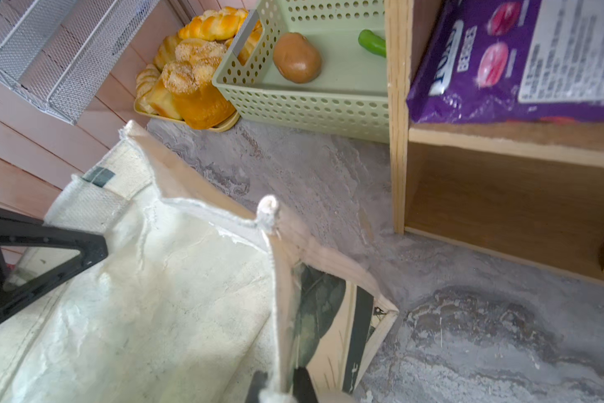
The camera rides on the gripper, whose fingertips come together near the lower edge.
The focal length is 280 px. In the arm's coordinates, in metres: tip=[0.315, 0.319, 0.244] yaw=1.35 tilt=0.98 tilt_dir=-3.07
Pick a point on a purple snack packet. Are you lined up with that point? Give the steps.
Purple snack packet: pixel (573, 51)
Spot straight below the gripper: (361, 373)
Offset right in the image ≈ 0.131 m
Offset up in the image ≈ 0.120 m
Image right, in the arm's axes = (cos(yaw), sin(yaw)) = (cos(1.35), sin(1.35)) = (0.219, 0.976)
Image up, in the arm's axes = (-sin(yaw), cos(yaw)) = (-0.976, 0.219)
Move = offset right · image right + offset up · image up = 0.131 · (0.219, 0.976) + 0.120 · (-0.976, 0.219) = (-0.088, 0.154) m
New position = tip + move = (0.315, 0.319) + (-0.088, 0.154) = (0.227, 0.473) m
Length of the move = √((-0.088)² + 0.154²) = 0.177 m
Lined up (within 0.02 m)? 0.177 ≥ 0.02, so no
